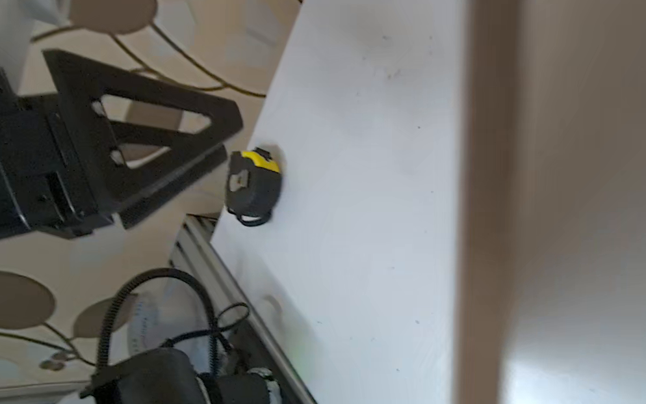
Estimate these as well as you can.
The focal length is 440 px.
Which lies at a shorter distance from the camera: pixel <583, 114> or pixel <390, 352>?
pixel <583, 114>
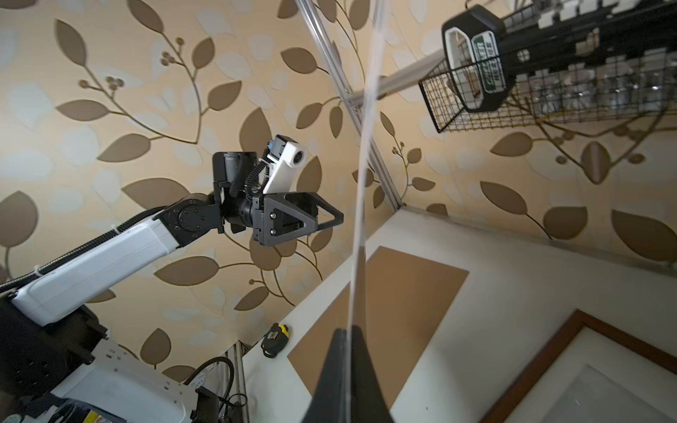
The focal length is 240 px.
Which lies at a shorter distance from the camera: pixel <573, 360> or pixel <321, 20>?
pixel <573, 360>
